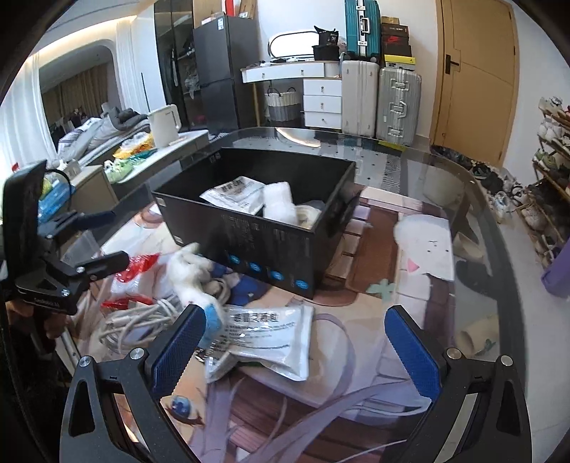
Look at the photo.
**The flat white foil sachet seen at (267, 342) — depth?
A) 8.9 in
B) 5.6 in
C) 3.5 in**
B) 5.6 in

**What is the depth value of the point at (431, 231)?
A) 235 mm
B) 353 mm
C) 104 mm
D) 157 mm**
A) 235 mm

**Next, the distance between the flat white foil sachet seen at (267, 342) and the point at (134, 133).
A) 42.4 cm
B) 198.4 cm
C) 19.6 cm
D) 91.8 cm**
B) 198.4 cm

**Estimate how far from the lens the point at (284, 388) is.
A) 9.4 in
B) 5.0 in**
B) 5.0 in

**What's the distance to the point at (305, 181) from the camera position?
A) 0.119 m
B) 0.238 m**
B) 0.238 m

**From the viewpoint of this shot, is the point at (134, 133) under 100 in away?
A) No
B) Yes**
B) Yes

